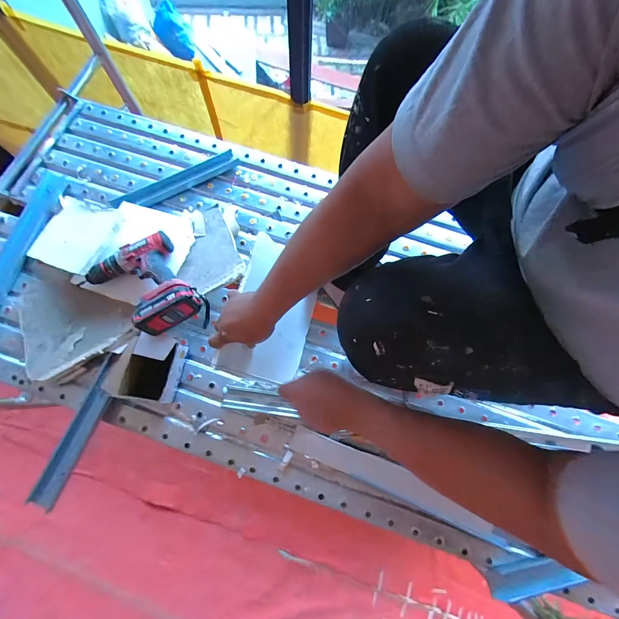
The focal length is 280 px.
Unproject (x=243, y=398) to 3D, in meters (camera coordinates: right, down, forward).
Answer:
(-0.147, 0.199, 0.634)

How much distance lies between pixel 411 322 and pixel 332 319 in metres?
0.442

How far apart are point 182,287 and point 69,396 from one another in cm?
37.8

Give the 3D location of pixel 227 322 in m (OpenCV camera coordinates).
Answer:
(-0.134, 0.022, 0.464)

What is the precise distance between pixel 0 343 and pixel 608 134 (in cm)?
104.2

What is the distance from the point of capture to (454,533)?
1.956 ft

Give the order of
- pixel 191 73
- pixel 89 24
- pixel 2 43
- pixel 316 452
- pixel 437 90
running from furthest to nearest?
pixel 2 43 > pixel 191 73 > pixel 89 24 > pixel 316 452 > pixel 437 90

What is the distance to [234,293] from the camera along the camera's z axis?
0.496m

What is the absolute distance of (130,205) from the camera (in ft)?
2.313

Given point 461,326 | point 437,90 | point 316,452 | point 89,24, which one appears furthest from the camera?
point 89,24

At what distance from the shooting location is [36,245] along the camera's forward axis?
0.723m

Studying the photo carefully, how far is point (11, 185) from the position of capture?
792 mm

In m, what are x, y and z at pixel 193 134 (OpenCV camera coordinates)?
(-0.348, -0.525, 0.853)

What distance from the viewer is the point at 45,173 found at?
2.639 ft

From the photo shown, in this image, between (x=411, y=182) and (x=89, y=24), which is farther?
(x=89, y=24)

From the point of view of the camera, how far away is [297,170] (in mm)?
814

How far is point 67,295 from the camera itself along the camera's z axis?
0.672 m

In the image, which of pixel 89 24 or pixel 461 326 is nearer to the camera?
pixel 461 326

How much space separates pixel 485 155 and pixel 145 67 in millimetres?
1860

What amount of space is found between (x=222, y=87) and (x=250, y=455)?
1.546m

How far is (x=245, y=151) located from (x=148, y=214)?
0.332 metres

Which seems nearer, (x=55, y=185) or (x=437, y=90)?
(x=437, y=90)

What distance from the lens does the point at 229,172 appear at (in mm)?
804
